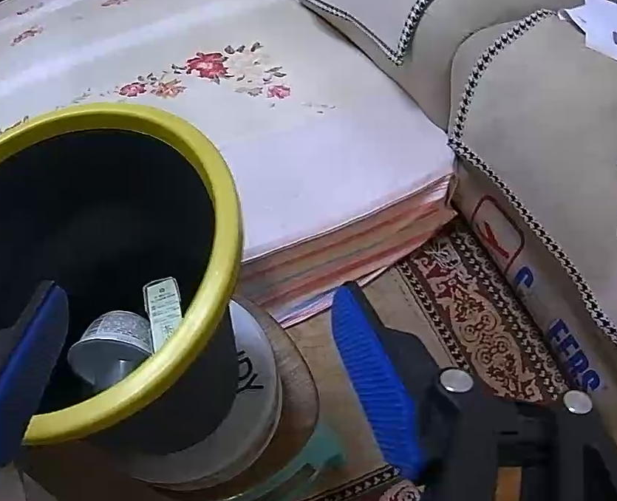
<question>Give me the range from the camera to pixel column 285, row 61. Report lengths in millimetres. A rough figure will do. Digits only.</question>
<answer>1106</answer>
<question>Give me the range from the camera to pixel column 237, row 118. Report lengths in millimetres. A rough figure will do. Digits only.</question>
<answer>988</answer>
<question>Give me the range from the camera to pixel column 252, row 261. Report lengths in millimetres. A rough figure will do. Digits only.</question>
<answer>792</answer>
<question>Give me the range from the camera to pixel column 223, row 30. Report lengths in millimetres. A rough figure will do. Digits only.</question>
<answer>1229</answer>
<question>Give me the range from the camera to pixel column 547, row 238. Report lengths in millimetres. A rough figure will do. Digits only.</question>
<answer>659</answer>
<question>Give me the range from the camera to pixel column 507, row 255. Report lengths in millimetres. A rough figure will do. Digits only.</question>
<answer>856</answer>
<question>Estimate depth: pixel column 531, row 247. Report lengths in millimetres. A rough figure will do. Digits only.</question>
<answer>756</answer>
